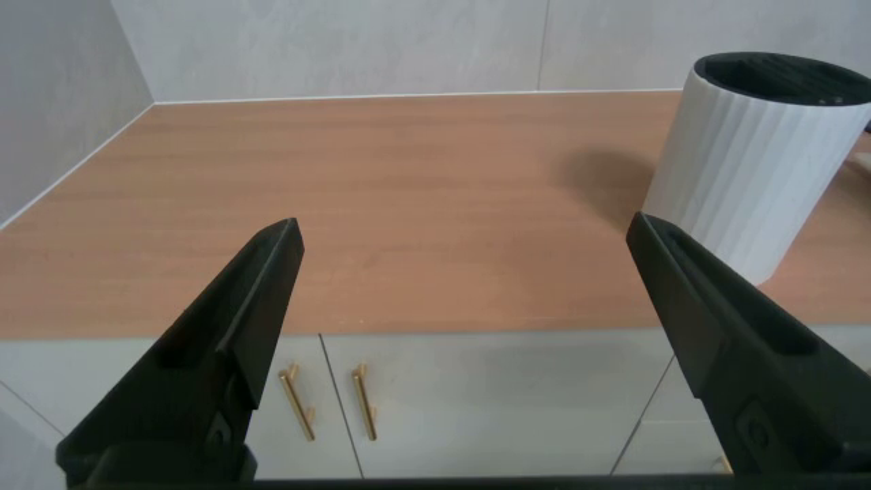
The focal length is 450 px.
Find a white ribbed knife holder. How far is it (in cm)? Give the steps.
Pixel: (760, 143)
Edges: (682, 100), (824, 190)
Span in pixels = √((824 - 682)² + (190 - 100)²) = 168 px
Real span ≈ 14.7 cm
Distance = focal length · real span / span in pixels = 450 · 14.7 / 168 = 39.4 cm
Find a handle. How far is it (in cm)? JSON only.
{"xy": [289, 374], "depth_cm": 49.9}
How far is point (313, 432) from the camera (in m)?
0.615
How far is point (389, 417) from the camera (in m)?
0.590
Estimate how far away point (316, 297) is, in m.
0.465
